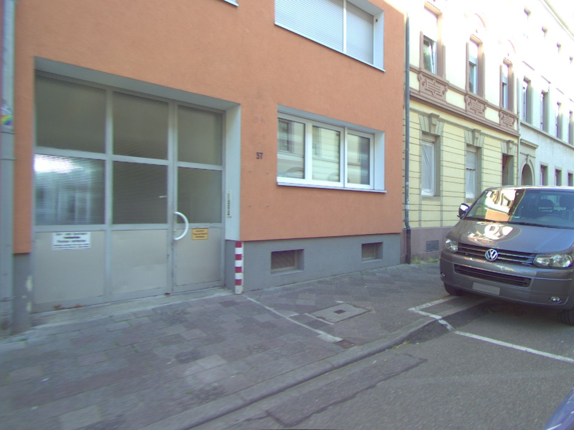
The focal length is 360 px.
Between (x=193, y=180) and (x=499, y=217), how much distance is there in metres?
5.75

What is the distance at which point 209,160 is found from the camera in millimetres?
6923

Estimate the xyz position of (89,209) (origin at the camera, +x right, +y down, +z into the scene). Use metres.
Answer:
(-2.68, -0.08, 4.96)

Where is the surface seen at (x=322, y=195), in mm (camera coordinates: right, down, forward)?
(721, -374, 7080)

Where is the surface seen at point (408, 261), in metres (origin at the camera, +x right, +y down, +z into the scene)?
(3.10, 1.14, 8.95)

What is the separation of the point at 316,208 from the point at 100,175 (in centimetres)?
376

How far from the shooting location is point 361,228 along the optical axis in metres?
7.83

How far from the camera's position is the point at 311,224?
691 cm

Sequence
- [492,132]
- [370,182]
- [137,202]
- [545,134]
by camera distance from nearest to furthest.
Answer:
[137,202], [370,182], [492,132], [545,134]

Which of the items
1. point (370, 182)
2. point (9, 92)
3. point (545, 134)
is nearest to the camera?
point (9, 92)

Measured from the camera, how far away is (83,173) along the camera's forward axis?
494 cm

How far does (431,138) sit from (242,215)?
6806 millimetres

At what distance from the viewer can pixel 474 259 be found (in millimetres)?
5124

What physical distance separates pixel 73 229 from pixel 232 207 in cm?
232

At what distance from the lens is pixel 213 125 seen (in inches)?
266

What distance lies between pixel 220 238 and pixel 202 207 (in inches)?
48.3

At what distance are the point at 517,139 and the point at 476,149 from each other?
3.19 meters

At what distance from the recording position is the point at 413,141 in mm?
9260

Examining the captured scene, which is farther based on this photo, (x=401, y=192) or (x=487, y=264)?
(x=401, y=192)

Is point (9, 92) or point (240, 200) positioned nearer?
point (9, 92)

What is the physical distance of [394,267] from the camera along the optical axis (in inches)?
323

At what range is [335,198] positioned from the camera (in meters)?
7.31

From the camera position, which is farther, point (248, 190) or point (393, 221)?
point (393, 221)
